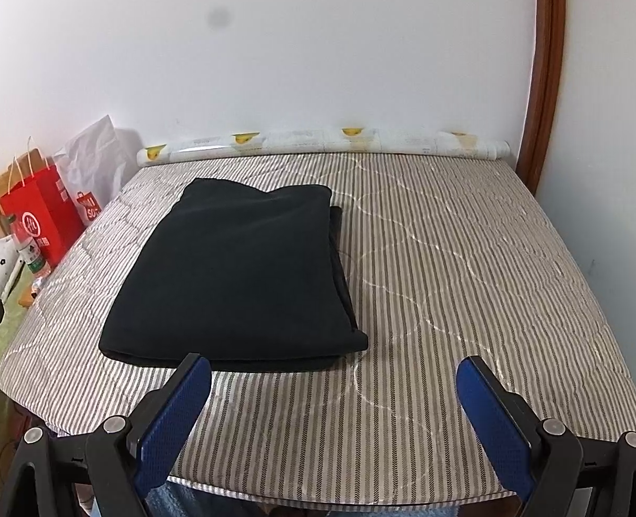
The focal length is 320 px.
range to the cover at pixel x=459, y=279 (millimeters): 387
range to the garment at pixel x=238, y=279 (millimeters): 336
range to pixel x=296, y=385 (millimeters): 295
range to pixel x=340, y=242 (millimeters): 455
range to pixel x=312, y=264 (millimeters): 349
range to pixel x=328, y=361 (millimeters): 302
